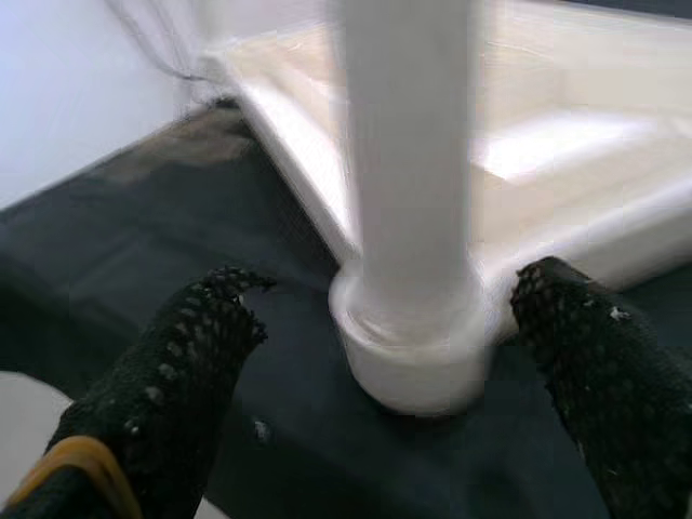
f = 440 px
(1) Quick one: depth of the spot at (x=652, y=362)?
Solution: about 0.062 m
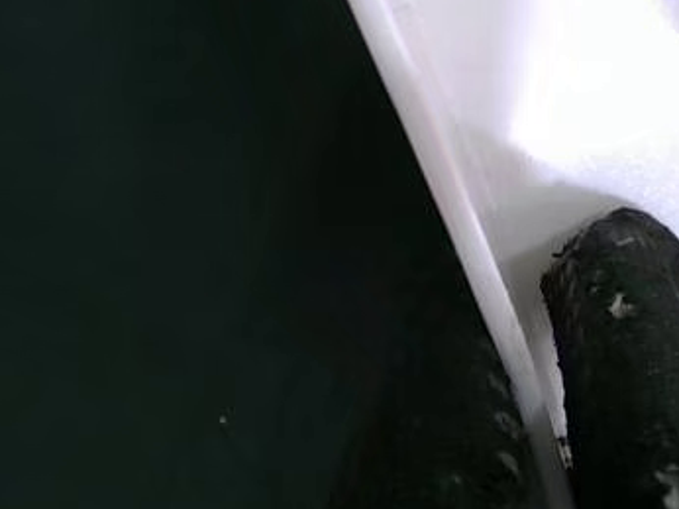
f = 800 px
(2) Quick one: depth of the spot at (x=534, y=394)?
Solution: about 0.083 m
